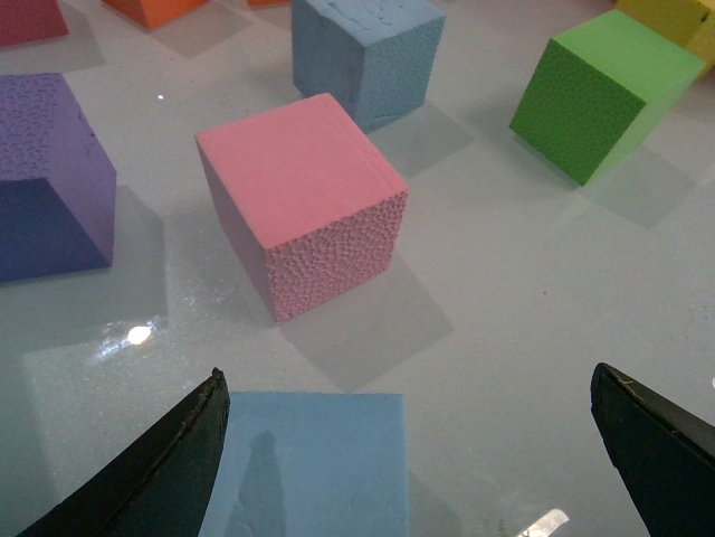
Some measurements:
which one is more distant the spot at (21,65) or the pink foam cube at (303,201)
spot at (21,65)
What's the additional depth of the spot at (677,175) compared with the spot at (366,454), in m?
0.163
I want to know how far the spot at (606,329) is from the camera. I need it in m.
0.217
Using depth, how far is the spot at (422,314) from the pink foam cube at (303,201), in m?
0.086
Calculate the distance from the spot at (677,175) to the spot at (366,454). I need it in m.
0.281
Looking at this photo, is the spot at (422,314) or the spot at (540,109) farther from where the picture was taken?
spot at (540,109)
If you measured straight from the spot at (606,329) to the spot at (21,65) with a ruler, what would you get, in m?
0.366
